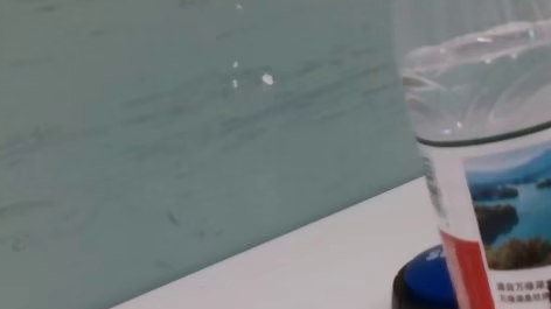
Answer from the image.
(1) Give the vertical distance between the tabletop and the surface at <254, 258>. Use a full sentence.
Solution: Relative to the tabletop, the height of the surface at <254, 258> is 0.000m.
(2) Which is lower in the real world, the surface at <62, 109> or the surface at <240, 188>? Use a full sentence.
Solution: The one that's lower is the surface at <240, 188>.
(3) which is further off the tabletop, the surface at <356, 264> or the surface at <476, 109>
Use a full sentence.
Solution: Of the surface at <356, 264> and the surface at <476, 109>, the surface at <476, 109> is higher.
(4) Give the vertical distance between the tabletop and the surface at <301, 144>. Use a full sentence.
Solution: Relative to the tabletop, the height of the surface at <301, 144> is 0.064m.
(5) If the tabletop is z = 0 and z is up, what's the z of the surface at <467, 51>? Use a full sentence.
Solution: Relative to the tabletop, the height of the surface at <467, 51> is 0.157m.
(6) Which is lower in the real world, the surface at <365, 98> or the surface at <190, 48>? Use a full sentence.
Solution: Of the surface at <365, 98> and the surface at <190, 48>, the surface at <365, 98> is lower.
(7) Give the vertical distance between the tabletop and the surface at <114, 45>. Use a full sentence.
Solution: Relative to the tabletop, the height of the surface at <114, 45> is 0.180m.
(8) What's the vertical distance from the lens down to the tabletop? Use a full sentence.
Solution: The camera is 0.195m above the tabletop.
